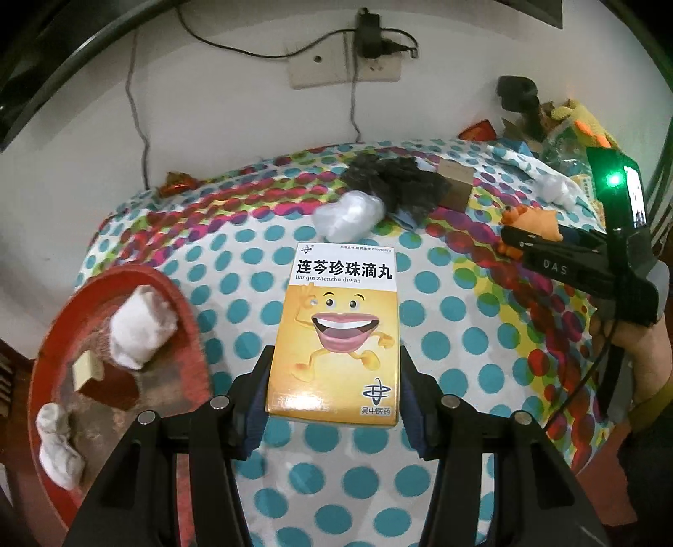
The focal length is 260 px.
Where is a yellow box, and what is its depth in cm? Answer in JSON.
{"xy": [335, 365], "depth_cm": 9.6}
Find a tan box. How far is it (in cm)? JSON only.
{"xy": [459, 175], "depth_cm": 25.0}
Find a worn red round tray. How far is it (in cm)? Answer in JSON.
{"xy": [178, 369], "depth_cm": 19.0}
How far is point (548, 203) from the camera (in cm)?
28.4
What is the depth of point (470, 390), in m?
0.16
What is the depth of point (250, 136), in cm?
34.9
